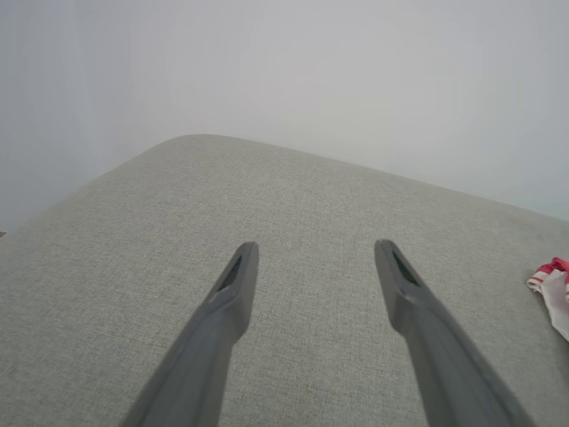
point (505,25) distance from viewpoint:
458 millimetres.
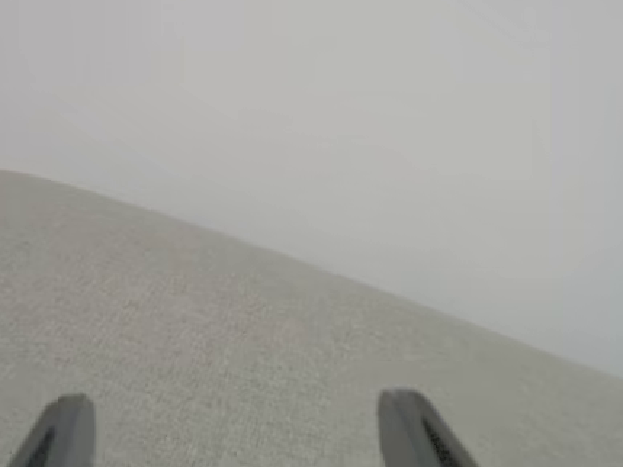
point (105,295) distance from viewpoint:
395 millimetres.
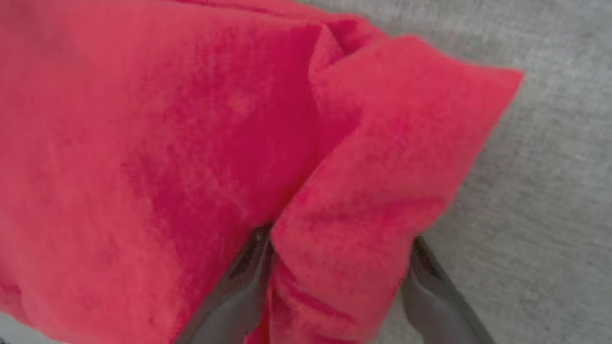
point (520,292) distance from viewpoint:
80 millimetres.
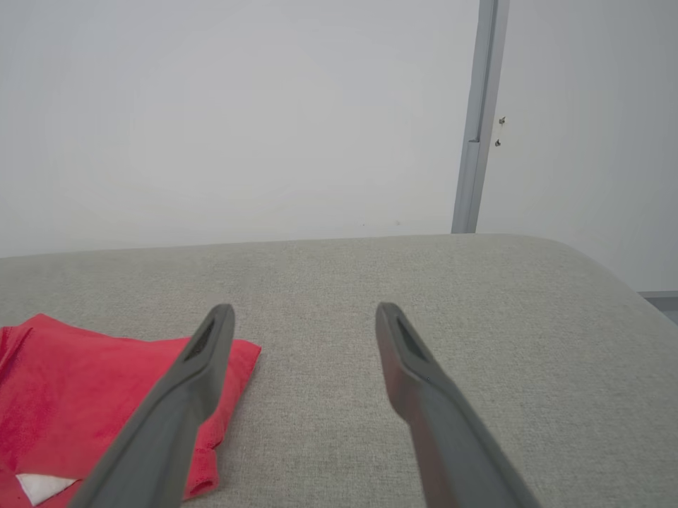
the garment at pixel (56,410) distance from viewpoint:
197 millimetres.
